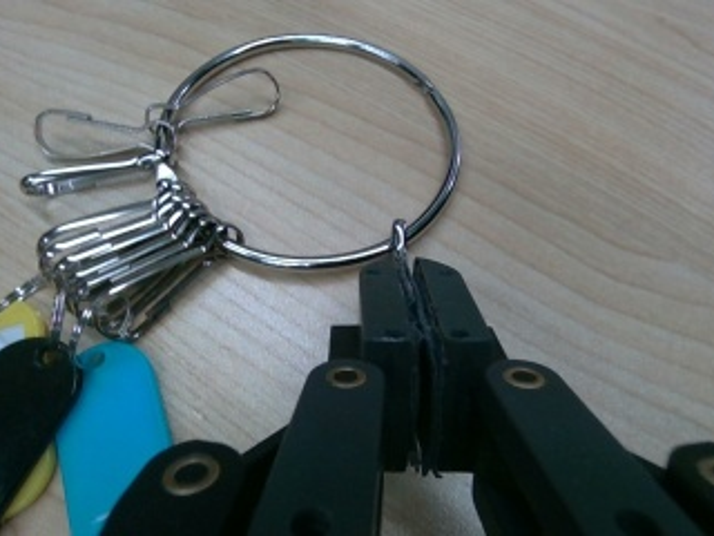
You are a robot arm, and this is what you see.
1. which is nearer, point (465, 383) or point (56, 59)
Going with point (465, 383).
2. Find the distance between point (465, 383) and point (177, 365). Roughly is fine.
About 0.07 meters.
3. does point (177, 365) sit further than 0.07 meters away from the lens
yes
